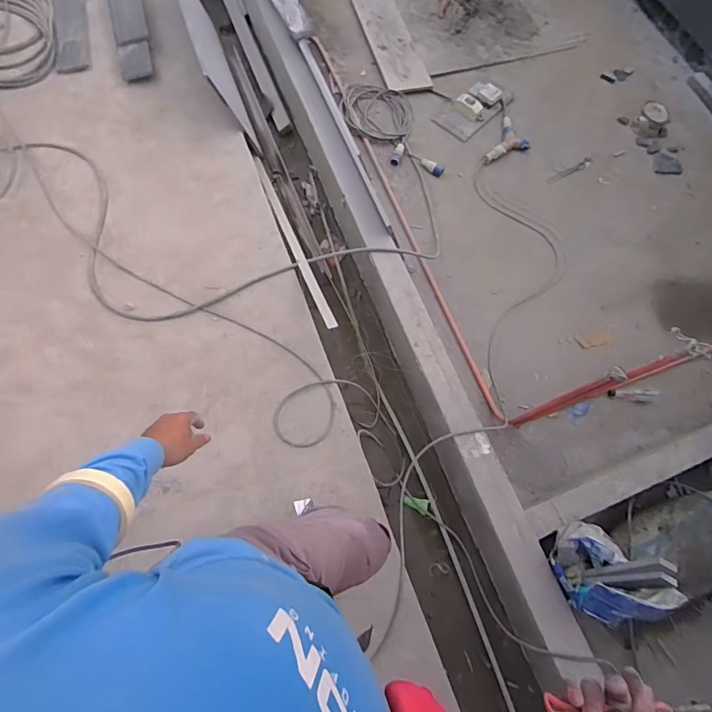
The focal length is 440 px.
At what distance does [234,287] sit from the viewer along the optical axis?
177.3 centimetres

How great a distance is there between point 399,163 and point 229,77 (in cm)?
103.7

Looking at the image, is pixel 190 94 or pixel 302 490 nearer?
pixel 302 490

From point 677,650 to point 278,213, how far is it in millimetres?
2308

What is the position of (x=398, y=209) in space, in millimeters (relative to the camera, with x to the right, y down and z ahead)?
(214, -747, 2248)

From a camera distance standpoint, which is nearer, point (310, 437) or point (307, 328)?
point (310, 437)

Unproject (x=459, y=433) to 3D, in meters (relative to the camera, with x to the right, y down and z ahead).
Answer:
(0.360, 0.271, 1.536)

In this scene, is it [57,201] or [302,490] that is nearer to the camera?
[302,490]

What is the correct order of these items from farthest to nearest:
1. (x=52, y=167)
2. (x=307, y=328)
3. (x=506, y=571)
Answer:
(x=52, y=167)
(x=307, y=328)
(x=506, y=571)

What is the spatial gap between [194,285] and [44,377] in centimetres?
61.0

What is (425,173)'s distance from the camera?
236.4cm

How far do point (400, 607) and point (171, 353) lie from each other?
46.24 inches

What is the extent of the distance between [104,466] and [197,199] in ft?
5.359

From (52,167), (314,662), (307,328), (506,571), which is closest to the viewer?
(314,662)

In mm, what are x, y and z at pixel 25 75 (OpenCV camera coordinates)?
(-1565, -1329, 2090)

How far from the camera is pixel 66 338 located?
160.2 centimetres

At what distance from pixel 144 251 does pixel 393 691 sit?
1.778 metres

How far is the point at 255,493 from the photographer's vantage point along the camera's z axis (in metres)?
1.479

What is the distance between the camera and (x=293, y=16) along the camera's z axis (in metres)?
2.254

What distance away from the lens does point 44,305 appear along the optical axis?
1.642 meters

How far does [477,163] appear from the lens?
95.18 inches

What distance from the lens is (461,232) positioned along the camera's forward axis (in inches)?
83.46

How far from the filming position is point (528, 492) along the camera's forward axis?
1.753 m
